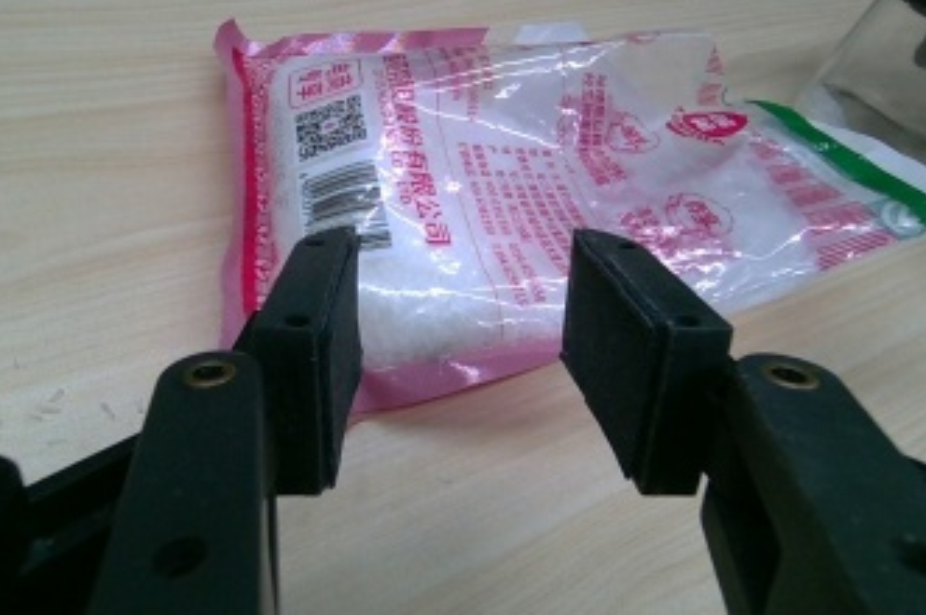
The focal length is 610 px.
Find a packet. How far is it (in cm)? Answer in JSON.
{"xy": [451, 143], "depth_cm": 18.2}
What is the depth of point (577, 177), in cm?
19.4
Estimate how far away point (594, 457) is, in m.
0.16
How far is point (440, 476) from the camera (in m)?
0.15
